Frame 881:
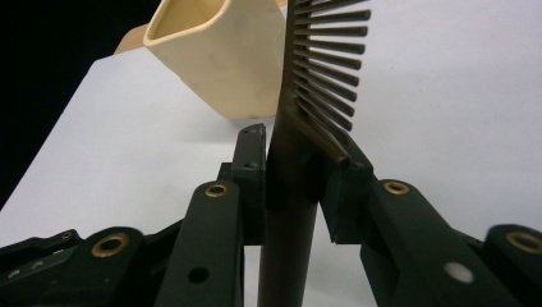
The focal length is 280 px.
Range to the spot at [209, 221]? 2.5 inches
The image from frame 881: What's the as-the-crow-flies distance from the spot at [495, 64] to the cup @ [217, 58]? 7.5 inches
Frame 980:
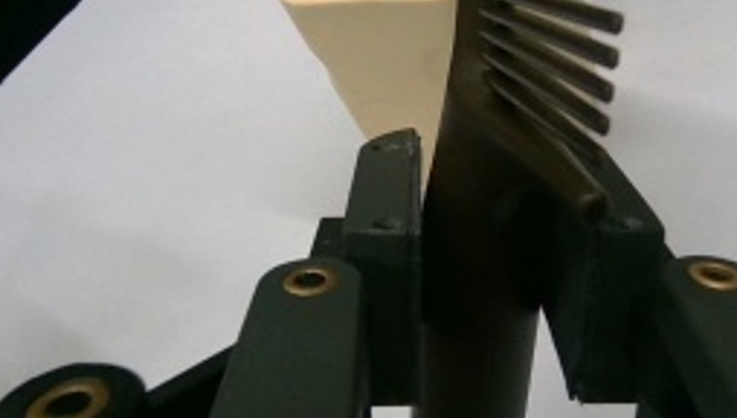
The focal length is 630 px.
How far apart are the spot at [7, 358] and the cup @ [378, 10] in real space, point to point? 10.5 inches
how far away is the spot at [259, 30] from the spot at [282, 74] 2.3 inches
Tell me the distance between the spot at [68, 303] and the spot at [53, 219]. 2.8 inches
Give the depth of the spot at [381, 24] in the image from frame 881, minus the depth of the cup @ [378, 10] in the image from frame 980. 2.7 inches
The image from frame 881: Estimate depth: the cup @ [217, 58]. 7.6 inches
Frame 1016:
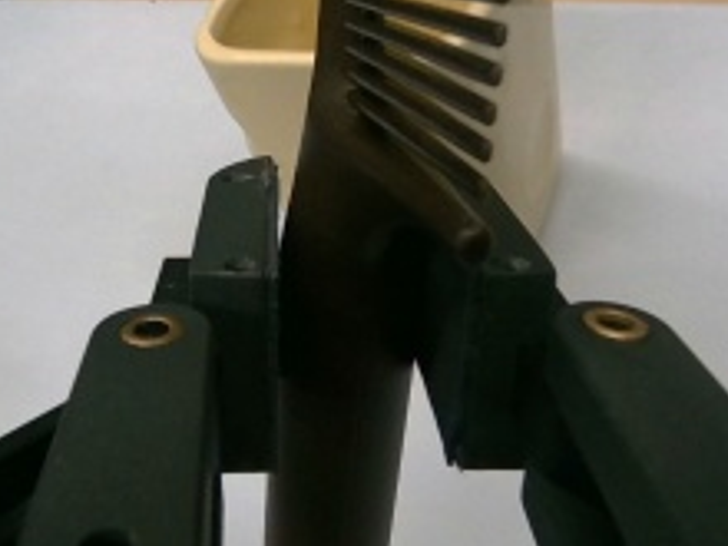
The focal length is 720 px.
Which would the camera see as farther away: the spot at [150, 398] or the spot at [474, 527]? The spot at [474, 527]
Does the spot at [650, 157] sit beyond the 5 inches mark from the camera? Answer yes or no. Yes
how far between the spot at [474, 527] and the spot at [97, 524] 6.9 inches
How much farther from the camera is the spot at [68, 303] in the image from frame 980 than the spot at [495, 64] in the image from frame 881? 5.8 inches
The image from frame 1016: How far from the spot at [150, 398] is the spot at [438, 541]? 6.5 inches
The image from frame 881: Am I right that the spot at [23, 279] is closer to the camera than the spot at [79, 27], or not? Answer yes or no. Yes
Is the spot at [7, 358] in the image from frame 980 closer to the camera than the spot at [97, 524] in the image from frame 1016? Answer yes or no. No
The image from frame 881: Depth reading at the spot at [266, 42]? 8.0 inches
